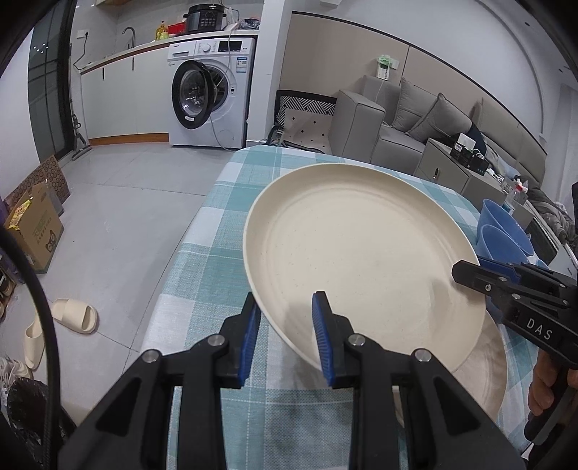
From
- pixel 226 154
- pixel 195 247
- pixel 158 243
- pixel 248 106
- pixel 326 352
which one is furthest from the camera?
pixel 226 154

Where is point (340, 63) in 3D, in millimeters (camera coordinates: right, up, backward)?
(451, 1486, -1391)

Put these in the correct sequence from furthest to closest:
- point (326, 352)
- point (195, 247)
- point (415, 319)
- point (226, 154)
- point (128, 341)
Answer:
1. point (226, 154)
2. point (128, 341)
3. point (195, 247)
4. point (415, 319)
5. point (326, 352)

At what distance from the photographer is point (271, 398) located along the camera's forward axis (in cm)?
14.5

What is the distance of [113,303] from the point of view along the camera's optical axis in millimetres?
579

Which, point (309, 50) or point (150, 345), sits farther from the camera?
point (309, 50)

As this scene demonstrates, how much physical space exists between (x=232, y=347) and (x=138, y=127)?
6.981 ft

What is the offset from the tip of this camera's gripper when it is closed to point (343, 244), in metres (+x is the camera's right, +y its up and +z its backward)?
(0.044, 0.031, -0.038)

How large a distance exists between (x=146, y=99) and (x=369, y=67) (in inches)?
73.67

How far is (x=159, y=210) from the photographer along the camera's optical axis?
3.122ft

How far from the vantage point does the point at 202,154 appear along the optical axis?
4.654 feet

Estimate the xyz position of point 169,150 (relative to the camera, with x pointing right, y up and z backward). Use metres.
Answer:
(-0.897, 0.683, -1.427)

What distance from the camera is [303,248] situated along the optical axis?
6.24 inches

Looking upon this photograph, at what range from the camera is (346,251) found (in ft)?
0.540

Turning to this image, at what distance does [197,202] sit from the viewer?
1036mm

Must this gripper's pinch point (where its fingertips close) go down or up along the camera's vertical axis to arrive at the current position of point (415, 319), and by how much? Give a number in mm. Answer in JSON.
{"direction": "down", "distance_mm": 21}

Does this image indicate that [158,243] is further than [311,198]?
Yes

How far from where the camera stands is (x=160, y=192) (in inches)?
41.21

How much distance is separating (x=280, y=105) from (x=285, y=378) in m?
2.019

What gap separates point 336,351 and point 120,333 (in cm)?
75.7

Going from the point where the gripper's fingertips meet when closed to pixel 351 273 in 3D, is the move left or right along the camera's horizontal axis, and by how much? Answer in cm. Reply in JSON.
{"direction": "right", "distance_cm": 4.6}

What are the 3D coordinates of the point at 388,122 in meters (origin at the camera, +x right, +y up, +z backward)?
(0.862, 1.001, -1.556)

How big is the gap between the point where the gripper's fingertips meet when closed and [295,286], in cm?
1.2

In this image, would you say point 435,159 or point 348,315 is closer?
point 348,315

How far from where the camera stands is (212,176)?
1.223 meters

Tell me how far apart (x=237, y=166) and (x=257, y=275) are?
326mm

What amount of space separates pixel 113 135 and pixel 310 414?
2422 millimetres
